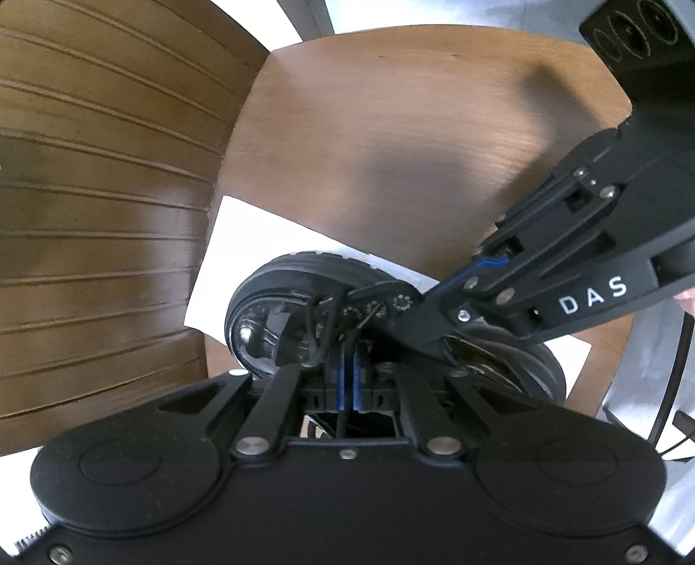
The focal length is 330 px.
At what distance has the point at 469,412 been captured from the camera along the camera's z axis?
0.07m

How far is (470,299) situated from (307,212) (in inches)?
6.92

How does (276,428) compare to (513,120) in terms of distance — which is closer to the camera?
(276,428)

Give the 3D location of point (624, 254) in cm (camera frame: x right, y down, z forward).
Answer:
(7.1, -0.6, 6.3)

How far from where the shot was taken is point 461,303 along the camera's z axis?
0.396 ft

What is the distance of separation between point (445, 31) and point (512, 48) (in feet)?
0.19

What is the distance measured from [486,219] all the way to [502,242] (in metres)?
0.09

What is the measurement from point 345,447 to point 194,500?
3.3 centimetres

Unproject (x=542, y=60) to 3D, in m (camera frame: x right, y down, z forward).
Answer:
(0.159, -0.179, 0.190)

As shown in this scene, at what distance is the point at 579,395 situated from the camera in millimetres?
201

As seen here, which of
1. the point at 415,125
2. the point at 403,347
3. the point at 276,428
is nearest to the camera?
the point at 276,428

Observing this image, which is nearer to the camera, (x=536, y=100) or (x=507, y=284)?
(x=507, y=284)

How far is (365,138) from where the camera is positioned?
241 millimetres

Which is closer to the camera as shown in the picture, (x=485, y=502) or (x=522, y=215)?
(x=485, y=502)

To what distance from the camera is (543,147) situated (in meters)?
0.20

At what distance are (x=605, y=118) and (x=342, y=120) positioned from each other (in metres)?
0.22

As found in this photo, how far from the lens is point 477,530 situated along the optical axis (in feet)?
0.12

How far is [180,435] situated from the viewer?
0.06 metres

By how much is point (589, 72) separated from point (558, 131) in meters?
0.08

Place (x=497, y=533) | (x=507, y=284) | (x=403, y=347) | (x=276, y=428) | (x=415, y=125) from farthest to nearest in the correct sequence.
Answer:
(x=415, y=125), (x=403, y=347), (x=507, y=284), (x=276, y=428), (x=497, y=533)

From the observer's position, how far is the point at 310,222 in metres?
0.26

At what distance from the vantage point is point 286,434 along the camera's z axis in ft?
0.22

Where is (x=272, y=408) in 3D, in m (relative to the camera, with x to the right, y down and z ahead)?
(-0.019, 0.032, 0.075)
